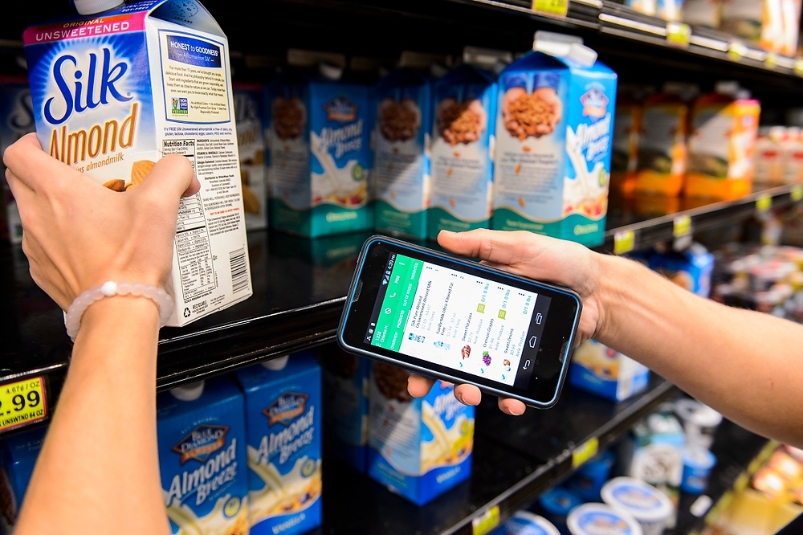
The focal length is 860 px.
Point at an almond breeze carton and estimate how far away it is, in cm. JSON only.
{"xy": [555, 143], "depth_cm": 97.5}
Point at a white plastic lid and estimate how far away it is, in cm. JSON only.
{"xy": [601, 520], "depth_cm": 123.9}
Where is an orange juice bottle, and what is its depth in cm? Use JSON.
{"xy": [723, 143], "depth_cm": 148.5}
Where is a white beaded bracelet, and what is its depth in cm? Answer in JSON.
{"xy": [116, 291], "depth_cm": 63.7}
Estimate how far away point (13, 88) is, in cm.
93.5
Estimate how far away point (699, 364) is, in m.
0.944
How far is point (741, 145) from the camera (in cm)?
150.5
